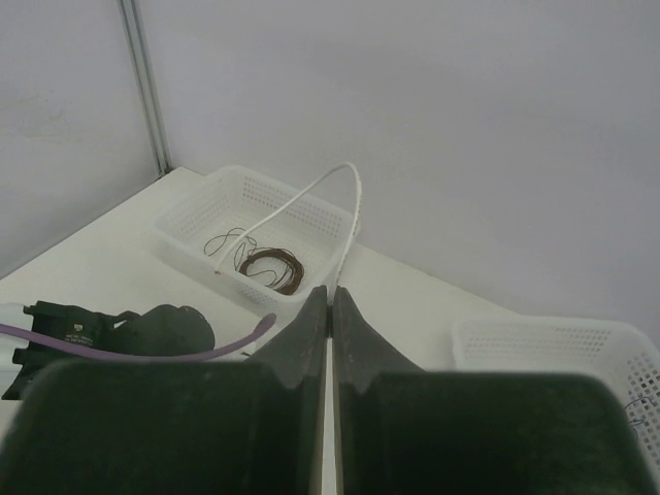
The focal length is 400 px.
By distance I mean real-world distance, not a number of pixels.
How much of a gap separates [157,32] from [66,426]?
3.233 ft

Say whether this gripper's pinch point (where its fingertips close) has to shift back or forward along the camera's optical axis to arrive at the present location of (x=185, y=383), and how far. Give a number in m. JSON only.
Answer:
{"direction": "back", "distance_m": 0.117}

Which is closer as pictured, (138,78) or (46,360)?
(46,360)

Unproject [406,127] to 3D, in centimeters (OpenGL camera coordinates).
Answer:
(13.1, 21.7, -69.4)

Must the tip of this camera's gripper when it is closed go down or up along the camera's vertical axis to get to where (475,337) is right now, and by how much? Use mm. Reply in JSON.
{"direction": "down", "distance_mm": 128}

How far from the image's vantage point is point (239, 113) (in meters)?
0.853

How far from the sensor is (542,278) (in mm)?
746

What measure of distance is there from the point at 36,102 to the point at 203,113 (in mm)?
309

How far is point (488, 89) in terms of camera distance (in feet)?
1.960

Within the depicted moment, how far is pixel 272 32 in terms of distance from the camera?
70.6cm

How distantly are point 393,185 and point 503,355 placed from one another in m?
0.372

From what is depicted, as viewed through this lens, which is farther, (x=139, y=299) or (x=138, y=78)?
(x=138, y=78)

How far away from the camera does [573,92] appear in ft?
1.799

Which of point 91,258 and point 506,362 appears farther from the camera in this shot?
point 91,258

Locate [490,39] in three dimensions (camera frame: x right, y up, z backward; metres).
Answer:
(0.223, 0.298, -0.558)

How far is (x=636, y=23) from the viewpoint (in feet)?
1.570

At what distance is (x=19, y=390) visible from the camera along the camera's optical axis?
336 millimetres

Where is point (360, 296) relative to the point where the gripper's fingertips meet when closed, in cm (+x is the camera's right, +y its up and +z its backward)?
(6.0, -7.0, -65.9)

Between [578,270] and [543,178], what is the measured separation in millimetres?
189

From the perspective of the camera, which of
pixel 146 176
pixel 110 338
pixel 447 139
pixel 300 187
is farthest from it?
pixel 146 176

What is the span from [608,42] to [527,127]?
0.450ft

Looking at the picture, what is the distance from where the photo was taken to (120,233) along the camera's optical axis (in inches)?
33.97

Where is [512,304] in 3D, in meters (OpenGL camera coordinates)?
(0.367, -0.106, -0.813)

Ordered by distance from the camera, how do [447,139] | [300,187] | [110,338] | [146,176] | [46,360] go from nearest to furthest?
[46,360]
[110,338]
[447,139]
[300,187]
[146,176]

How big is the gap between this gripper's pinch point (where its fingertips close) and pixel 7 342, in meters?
0.314

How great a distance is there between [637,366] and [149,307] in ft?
2.846

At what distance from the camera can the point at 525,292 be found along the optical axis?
78.1 cm
